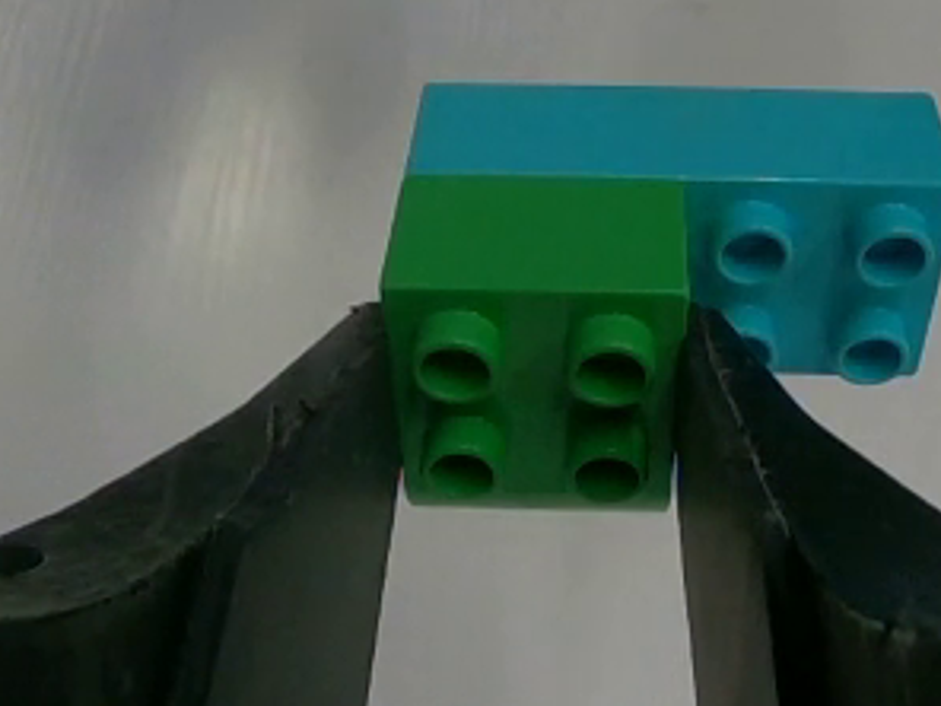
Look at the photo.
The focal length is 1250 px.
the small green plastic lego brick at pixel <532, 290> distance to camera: 5in
